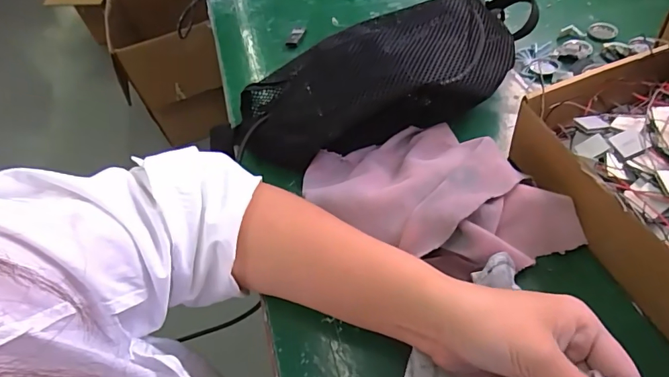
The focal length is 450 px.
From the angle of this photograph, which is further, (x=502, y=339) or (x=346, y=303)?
(x=346, y=303)

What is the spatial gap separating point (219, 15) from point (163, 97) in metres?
0.936

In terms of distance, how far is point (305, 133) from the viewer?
1.307 feet

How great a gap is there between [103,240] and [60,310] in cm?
4.3

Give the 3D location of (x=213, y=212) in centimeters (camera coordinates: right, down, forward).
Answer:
(-8.0, 1.5, 30.2)

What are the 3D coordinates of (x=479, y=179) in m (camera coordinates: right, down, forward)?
(0.106, -0.007, 0.321)

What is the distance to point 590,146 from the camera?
0.328 metres

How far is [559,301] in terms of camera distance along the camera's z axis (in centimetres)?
24.6

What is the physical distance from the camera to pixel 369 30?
404mm

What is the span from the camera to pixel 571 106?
1.149 feet

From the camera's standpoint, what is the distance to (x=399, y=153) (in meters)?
0.412

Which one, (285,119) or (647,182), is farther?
(285,119)

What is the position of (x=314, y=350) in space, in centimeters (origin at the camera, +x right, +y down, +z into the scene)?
(-1.3, 11.2, 31.4)

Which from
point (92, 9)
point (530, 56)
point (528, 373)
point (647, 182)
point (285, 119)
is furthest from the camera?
point (92, 9)

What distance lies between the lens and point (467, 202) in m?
0.310

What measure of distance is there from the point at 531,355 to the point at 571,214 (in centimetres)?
13.6

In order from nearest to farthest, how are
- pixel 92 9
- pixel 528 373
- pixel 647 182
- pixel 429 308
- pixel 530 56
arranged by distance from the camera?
pixel 528 373, pixel 429 308, pixel 647 182, pixel 530 56, pixel 92 9

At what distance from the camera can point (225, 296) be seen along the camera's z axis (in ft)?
1.050

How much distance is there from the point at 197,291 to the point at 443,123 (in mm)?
261

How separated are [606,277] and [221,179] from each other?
0.282 m

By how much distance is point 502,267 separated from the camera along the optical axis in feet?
0.942

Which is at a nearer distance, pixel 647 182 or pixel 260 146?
pixel 647 182

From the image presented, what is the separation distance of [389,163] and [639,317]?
218mm
